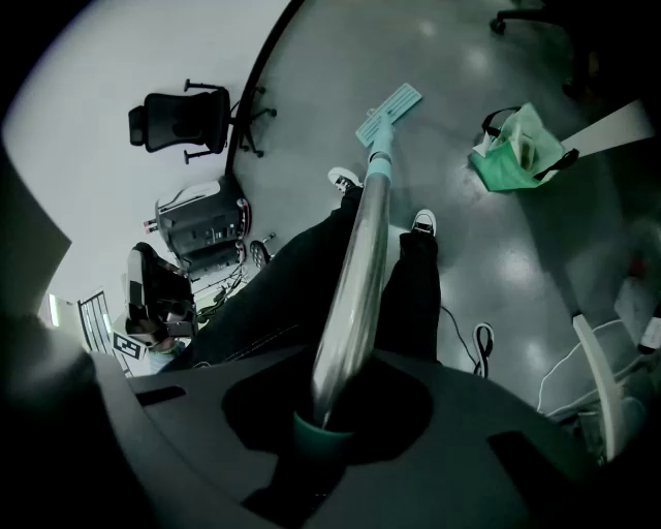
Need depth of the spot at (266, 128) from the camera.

110 cm

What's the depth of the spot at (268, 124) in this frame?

107 cm

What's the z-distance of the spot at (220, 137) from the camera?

84 cm

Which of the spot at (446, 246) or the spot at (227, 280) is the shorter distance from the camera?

the spot at (446, 246)

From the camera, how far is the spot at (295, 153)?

100 cm

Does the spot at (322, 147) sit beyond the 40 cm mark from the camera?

yes

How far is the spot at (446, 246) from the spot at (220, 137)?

164 cm

